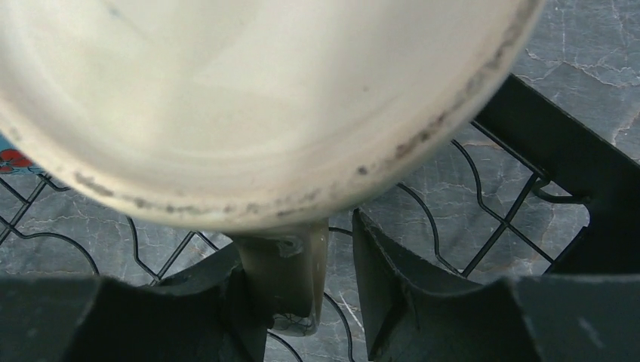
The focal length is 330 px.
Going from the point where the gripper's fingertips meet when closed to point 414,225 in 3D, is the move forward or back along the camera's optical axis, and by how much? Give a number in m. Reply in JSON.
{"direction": "forward", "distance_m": 0.043}

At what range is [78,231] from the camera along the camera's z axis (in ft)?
0.690

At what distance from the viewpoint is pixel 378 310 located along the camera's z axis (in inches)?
3.25

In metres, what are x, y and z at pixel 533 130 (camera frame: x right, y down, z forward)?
(0.094, -0.023, 0.142)

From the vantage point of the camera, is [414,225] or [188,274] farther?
[414,225]

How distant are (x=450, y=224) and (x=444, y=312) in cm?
15.6

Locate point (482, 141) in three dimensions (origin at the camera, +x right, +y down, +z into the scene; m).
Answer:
(0.096, -0.024, 0.190)

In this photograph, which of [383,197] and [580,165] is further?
[383,197]

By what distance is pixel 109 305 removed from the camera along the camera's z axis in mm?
34

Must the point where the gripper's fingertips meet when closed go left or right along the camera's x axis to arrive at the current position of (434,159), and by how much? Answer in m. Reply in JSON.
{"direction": "right", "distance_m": 0.070}

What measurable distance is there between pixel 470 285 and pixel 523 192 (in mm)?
123

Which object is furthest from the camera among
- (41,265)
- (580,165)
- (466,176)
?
(41,265)

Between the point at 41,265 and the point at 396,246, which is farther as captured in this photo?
the point at 41,265

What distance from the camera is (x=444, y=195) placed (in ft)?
0.628

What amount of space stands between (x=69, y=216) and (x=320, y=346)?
182mm

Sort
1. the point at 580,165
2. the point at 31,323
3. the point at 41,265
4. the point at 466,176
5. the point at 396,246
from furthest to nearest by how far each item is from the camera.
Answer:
1. the point at 41,265
2. the point at 466,176
3. the point at 580,165
4. the point at 396,246
5. the point at 31,323

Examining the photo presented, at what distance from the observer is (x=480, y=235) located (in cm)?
18.9

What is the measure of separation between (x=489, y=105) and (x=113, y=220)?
22.6 centimetres

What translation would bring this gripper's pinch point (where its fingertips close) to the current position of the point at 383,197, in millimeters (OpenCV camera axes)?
(40, -8, 45)

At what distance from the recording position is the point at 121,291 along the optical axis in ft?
0.118

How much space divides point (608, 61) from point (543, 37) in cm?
3.8

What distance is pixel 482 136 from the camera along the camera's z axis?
0.625 ft

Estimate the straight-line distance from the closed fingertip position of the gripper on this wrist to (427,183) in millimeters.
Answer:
80

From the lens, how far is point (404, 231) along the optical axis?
193 mm

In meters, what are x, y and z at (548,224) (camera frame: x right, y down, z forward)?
(0.132, 0.024, 0.186)

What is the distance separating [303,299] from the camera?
8.8 cm

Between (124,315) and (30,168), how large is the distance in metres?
0.188
